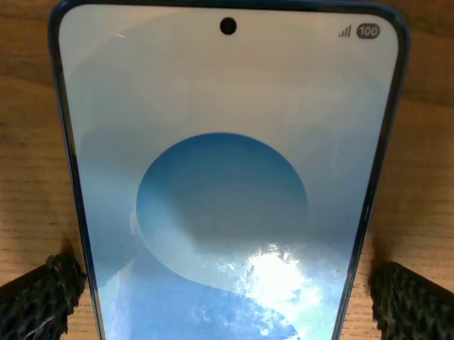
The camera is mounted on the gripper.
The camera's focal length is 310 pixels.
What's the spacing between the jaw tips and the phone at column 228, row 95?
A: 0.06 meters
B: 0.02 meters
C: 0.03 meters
A
